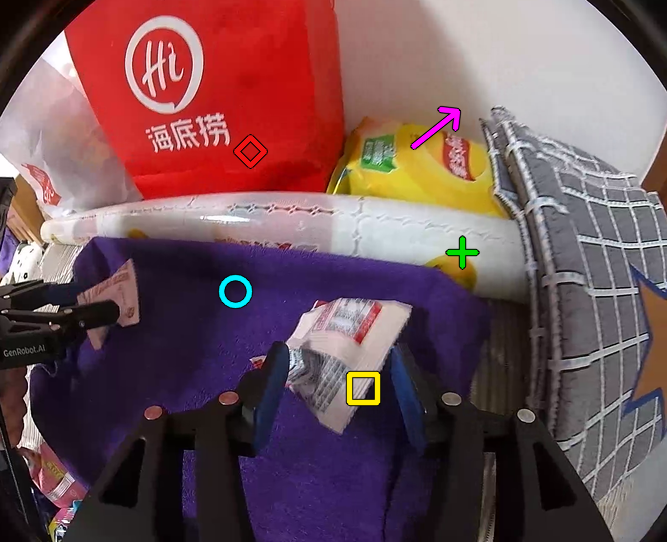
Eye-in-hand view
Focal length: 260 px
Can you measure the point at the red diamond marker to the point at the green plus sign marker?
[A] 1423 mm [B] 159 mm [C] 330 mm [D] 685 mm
[B] 159 mm
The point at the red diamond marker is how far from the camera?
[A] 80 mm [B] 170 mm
[B] 170 mm
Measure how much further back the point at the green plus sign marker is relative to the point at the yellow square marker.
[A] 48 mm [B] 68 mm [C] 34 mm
[C] 34 mm
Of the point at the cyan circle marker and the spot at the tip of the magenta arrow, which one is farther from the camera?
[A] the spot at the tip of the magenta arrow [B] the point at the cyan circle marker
[A] the spot at the tip of the magenta arrow
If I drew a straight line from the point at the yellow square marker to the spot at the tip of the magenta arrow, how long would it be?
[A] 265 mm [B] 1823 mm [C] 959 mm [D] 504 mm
[A] 265 mm
